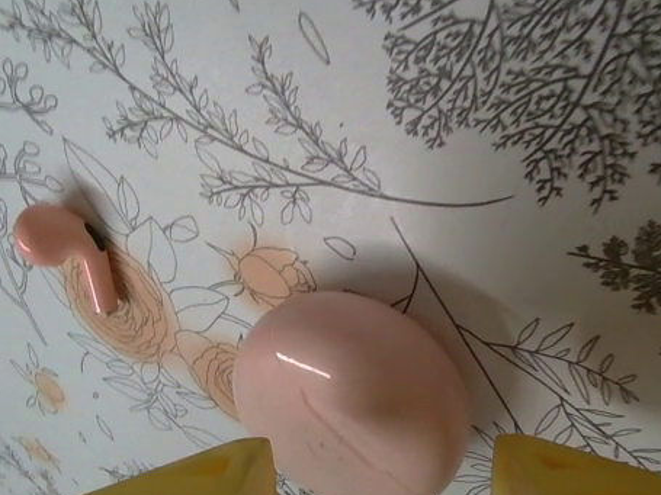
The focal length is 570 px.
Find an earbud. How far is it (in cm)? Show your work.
Position in the image: (54, 235)
Edges: (21, 215), (113, 282)
Apparent size = √((113 − 21)² + (282 − 215)²) = 114 px
Actual size ≈ 2.6 cm
Depth = focal length × actual size ÷ apparent size = 570 × 2.6 ÷ 114 = 13.0 cm
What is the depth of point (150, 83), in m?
0.113
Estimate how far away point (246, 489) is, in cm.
7.6
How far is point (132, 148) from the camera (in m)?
0.123
